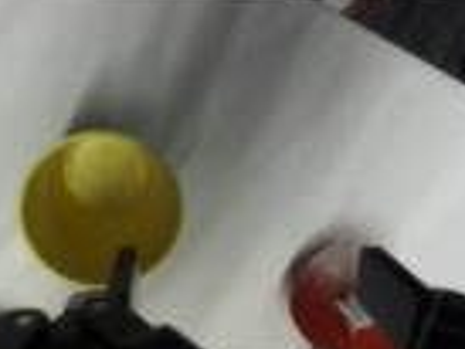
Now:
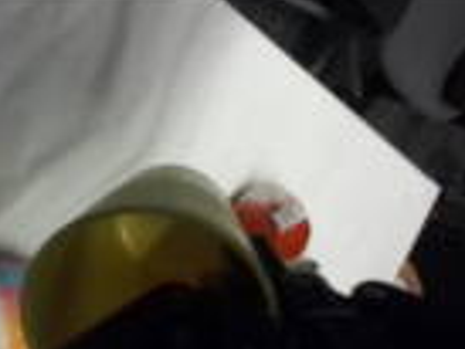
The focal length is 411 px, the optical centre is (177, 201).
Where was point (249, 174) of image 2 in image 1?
[329, 225]
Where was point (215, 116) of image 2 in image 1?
[269, 147]
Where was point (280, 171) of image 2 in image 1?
[385, 218]
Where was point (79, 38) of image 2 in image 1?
[61, 63]
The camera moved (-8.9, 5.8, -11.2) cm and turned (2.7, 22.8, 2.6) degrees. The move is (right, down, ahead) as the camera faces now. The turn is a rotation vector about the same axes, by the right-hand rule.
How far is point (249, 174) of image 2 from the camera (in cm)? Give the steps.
In image 1: (329, 225)
Lens distortion: small
Without the rotation = (329, 225) rotated by (-2.7, -22.8, -2.6) degrees = (161, 240)
Shift in x = 161 - 249 = -88 px
Pixels from centre = 161 - 177 = -16 px
Depth = (focal length · move right - pixels from centre · move ahead) / shift = (411 · (-8.9) - (-16) · (-11.2)) / (-88) = (-3657.9 - 179.2) / (-88) = -3837.1 / (-88) = 43.6 cm
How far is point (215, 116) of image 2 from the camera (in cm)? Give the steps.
In image 1: (269, 147)
Lens distortion: small
Without the rotation = (269, 147) rotated by (-2.7, -22.8, -2.6) degrees = (101, 167)
Shift in x = 101 - 215 = -114 px
Pixels from centre = 101 - 177 = -76 px
Depth = (focal length · move right - pixels from centre · move ahead) / shift = (411 · (-8.9) - (-76) · (-11.2)) / (-114) = (-3657.9 - 851.2) / (-114) = -4509.1 / (-114) = 39.6 cm
